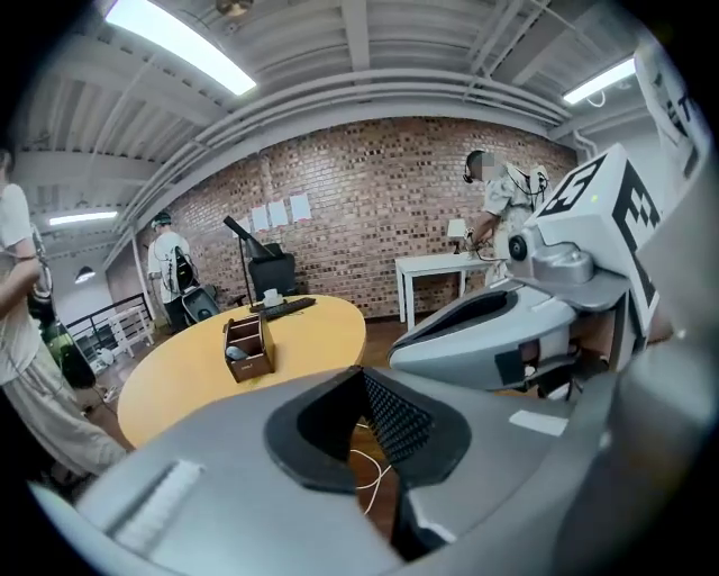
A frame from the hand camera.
(1) Report the depth value at the box at pixel x=247, y=347. Don't guess: give none if it isn't shown.
Solution: 1.3 feet
(2) 3 feet: is point x=278, y=181 farther than that from the camera? Reply YES or NO.
Solution: YES
